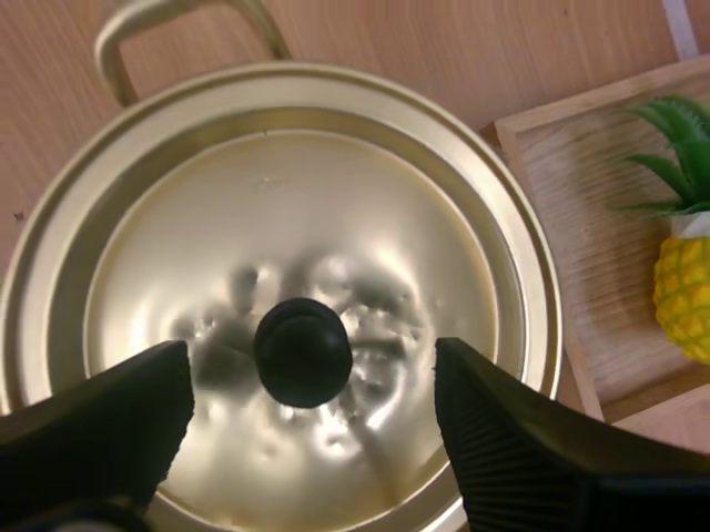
> State how much farther from the camera pixel (670, 88) is than pixel (105, 361). (Unit: centimetres)
7.8 cm
> In three-dimensional space, how far apart are pixel (117, 266) and pixel (670, 88) in centimetres?
25.4 cm
> Estimate how far from the lens pixel (240, 399) is. (Unit: centimetres)
13.2 cm
> Estimate depth: pixel (609, 452). (Unit: centimetres)
5.8 cm
> Work out how far pixel (117, 266) is from the camera's viewpoint. (Unit: centimetres)
13.0 cm
> In this photo, does pixel (485, 384) lie less than 11 cm from the point the shot was taken from? Return a boolean.
true
> For this image, determine the depth of pixel (661, 128). (Unit: centimetres)
18.4 cm
